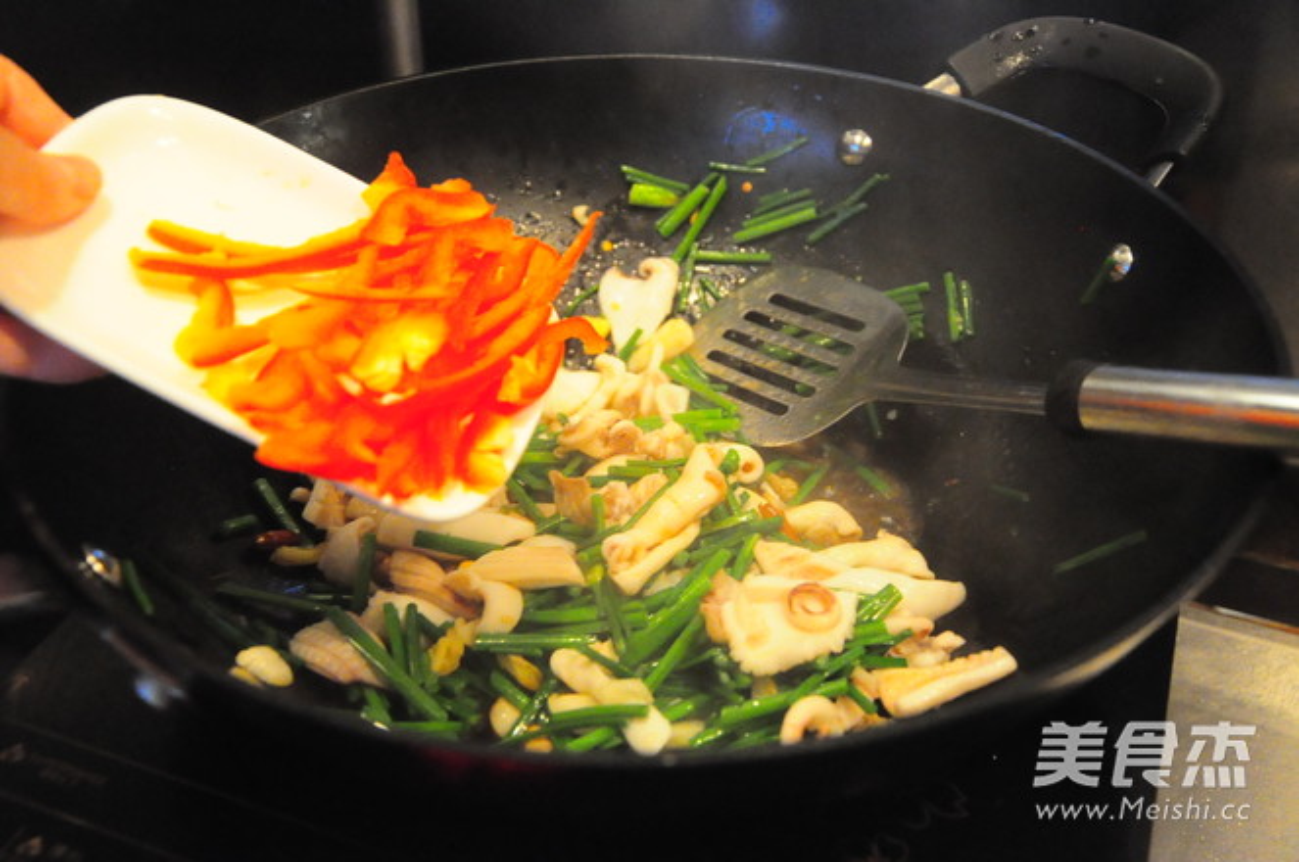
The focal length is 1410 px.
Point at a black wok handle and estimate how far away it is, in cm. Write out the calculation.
Pixel: (1100, 61)
Edge pixels: (955, 53), (1221, 100)
Span in pixels = √((1221 − 955)² + (100 − 53)²) = 270 px
Actual span ≈ 8.1 cm
Depth = focal length × actual span ÷ span in pixels = 1410 × 8.1 ÷ 270 = 42.3 cm
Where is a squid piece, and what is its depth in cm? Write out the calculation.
Pixel: (933, 680)
Edge pixels: (866, 694), (1017, 665)
Span in pixels = √((1017 − 866)² + (694 − 665)²) = 154 px
Actual span ≈ 3.7 cm
Depth = focal length × actual span ÷ span in pixels = 1410 × 3.7 ÷ 154 = 33.9 cm
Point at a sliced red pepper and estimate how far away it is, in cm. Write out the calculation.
Pixel: (384, 337)
Edge pixels: (181, 337), (600, 337)
Span in pixels = 600 − 181 = 419 px
Actual span ≈ 9.3 cm
Depth = focal length × actual span ÷ span in pixels = 1410 × 9.3 ÷ 419 = 31.3 cm
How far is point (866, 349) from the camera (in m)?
0.42
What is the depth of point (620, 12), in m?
0.53
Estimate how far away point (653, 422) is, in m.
0.41
